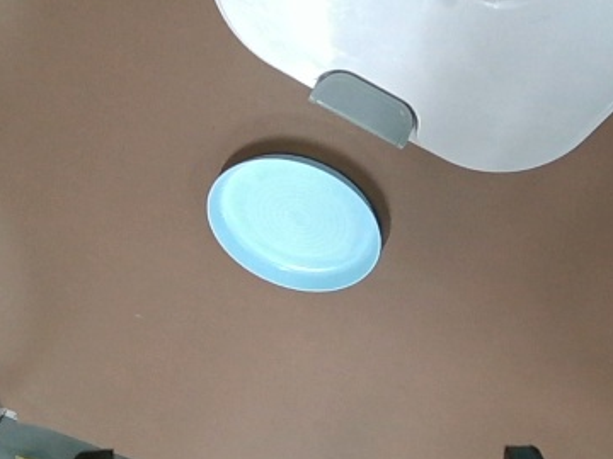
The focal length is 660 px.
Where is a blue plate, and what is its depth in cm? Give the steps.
Location: (288, 216)
Edges: (214, 182), (374, 261)
Size in the image = sqrt((374 - 214)^2 + (261 - 182)^2) = 178 px
True size: about 18.5 cm
Distance = focal length * true size / size in the image = 660 * 18.5 / 178 = 68.6 cm
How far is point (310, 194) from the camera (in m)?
0.67
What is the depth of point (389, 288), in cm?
74.6
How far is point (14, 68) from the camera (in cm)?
64.5
